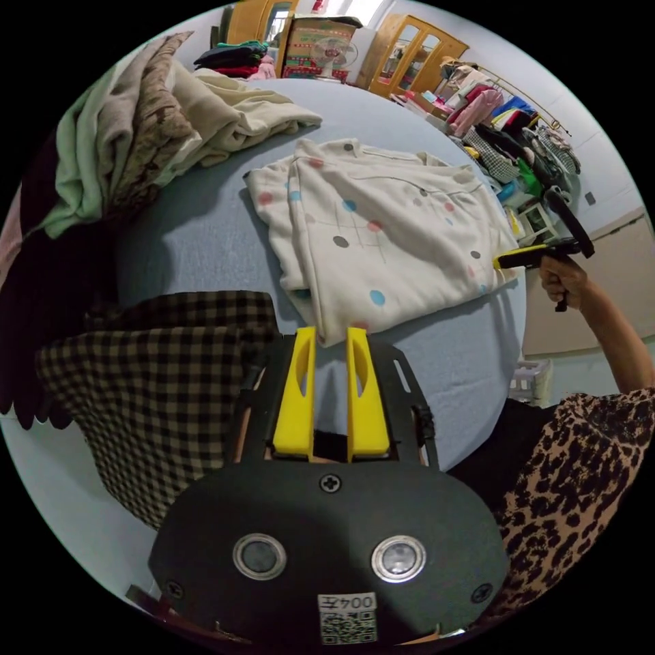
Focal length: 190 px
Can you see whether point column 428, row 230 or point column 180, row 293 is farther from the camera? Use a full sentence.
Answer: Between point column 428, row 230 and point column 180, row 293, the more distant from the lens is point column 428, row 230.
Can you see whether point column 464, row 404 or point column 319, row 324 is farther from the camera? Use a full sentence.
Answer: Between point column 464, row 404 and point column 319, row 324, the more distant from the lens is point column 464, row 404.
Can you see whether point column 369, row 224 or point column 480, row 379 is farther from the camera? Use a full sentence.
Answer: Between point column 369, row 224 and point column 480, row 379, the more distant from the lens is point column 480, row 379.
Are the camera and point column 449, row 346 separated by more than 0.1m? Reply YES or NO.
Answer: YES
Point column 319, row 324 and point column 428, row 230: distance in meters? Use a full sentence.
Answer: From point column 319, row 324 to point column 428, row 230 it is 0.224m.
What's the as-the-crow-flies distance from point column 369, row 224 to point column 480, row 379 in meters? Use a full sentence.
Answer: Point column 480, row 379 lies at a distance from point column 369, row 224 of about 0.326m.
